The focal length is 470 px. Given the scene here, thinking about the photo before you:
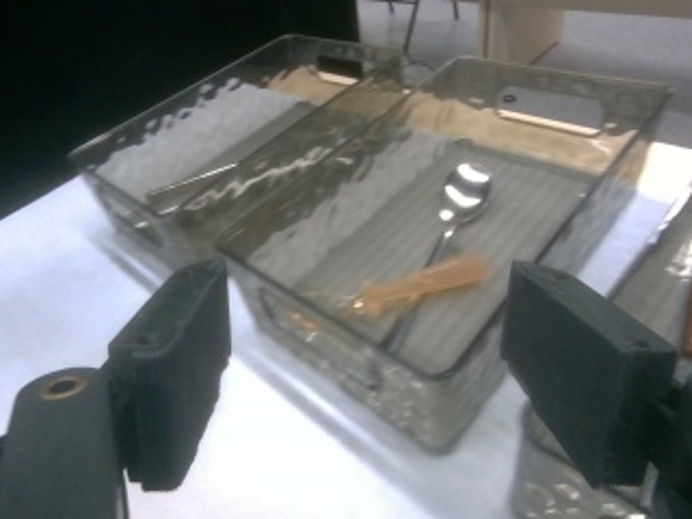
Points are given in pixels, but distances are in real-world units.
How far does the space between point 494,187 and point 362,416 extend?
0.215 m

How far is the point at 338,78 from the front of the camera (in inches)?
19.37

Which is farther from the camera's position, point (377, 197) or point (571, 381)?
point (377, 197)

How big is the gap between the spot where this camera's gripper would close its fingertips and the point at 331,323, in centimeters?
10.3

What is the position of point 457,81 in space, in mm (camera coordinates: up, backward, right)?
(146, -389, 91)

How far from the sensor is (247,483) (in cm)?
24.0

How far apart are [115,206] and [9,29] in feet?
1.223

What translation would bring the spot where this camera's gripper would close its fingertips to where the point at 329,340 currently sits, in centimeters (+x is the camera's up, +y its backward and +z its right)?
(-3.4, -12.2, -1.2)

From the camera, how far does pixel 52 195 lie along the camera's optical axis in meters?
0.480

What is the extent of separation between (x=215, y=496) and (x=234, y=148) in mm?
350

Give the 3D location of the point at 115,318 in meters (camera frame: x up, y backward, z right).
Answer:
(-0.044, -0.339, -0.170)

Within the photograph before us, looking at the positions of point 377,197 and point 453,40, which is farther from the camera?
point 453,40

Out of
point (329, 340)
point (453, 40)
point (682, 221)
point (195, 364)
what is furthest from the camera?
point (453, 40)

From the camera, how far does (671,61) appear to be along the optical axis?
179.3 centimetres

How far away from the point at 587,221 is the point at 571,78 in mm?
134

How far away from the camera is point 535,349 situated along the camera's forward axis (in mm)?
90

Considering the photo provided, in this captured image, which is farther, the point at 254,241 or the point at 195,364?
the point at 254,241

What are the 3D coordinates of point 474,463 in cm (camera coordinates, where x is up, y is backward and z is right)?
(-10.0, -23.2, 6.3)

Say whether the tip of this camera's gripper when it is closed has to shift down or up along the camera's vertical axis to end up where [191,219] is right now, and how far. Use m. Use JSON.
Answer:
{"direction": "up", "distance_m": 0.033}

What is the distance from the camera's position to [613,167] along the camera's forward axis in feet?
0.840

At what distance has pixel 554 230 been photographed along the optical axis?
0.333 metres

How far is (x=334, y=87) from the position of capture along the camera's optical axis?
502 millimetres

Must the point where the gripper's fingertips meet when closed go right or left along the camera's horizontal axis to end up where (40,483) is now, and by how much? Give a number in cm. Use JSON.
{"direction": "left", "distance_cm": 3.4}

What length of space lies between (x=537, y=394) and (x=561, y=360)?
0.011 metres

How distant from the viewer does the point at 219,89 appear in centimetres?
45.5

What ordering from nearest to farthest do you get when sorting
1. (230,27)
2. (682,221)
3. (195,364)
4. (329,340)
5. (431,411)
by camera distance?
(195,364)
(431,411)
(329,340)
(682,221)
(230,27)

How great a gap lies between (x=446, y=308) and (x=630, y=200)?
0.162 meters
